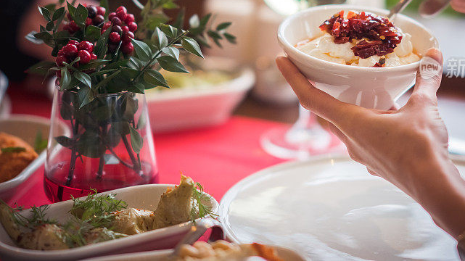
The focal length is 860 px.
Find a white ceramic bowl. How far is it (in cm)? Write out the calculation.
Position in the image: (352, 76)
Edges: (278, 38), (414, 77)
Apparent size = sqrt((414 - 278)^2 + (77 - 38)^2) = 141 px
True size ≈ 9.9 cm
Distance = focal length * true size / apparent size = 860 * 9.9 / 141 = 60.4 cm
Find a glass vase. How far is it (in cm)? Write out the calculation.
Position in the image: (98, 145)
Edges: (44, 174), (147, 117)
Apparent size = sqrt((147 - 44)^2 + (174 - 117)^2) = 118 px
True size ≈ 8.3 cm
Distance = focal length * true size / apparent size = 860 * 8.3 / 118 = 60.5 cm
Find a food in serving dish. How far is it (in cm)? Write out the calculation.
Position in the image: (361, 40)
Edges: (299, 42), (418, 52)
Apparent size = sqrt((418 - 299)^2 + (52 - 42)^2) = 119 px
True size ≈ 8.5 cm
Distance = focal length * true size / apparent size = 860 * 8.5 / 119 = 61.4 cm
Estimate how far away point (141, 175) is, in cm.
62.6
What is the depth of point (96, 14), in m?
0.61
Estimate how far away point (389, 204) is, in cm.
65.8
